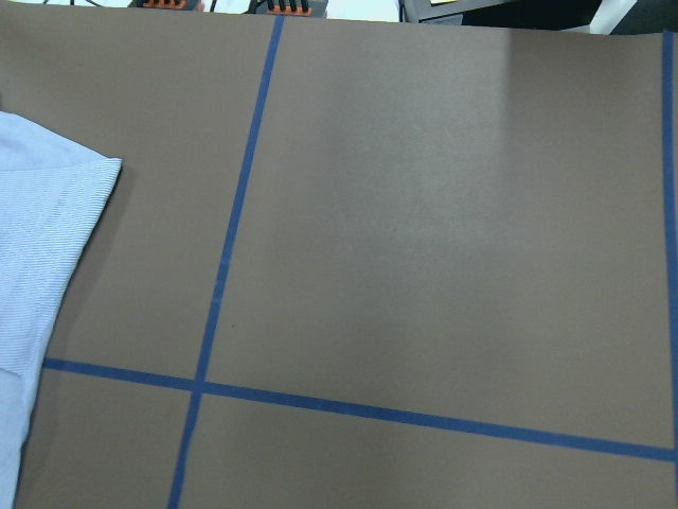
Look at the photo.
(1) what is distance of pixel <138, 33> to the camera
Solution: 55.2 centimeters
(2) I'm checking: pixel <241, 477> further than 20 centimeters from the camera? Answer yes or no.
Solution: Yes
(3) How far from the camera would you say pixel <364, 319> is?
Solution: 43.7 centimeters
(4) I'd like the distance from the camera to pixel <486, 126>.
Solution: 48.0 centimeters
